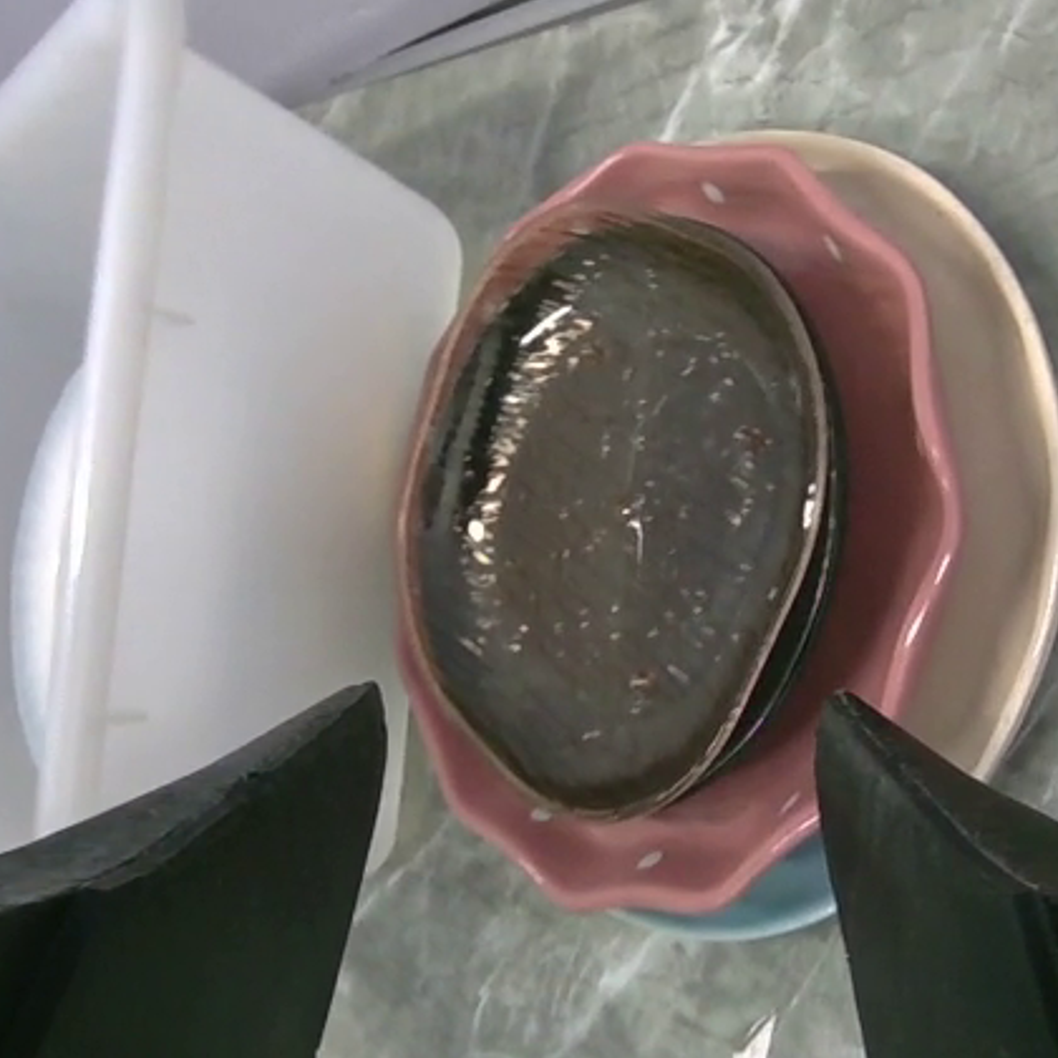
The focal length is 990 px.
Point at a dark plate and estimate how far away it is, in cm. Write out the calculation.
Location: (618, 487)
Opposite edges: (557, 804), (673, 221)
Span in the image = sqrt((673 - 557)^2 + (804 - 221)^2) = 594 px
Physical span: about 14.5 cm
Distance = focal length * physical span / span in the image = 990 * 14.5 / 594 = 24.2 cm
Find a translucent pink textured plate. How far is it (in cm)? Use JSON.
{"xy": [678, 860], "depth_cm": 24.0}
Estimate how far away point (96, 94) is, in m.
0.322
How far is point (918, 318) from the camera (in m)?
0.195
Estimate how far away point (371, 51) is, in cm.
42.5
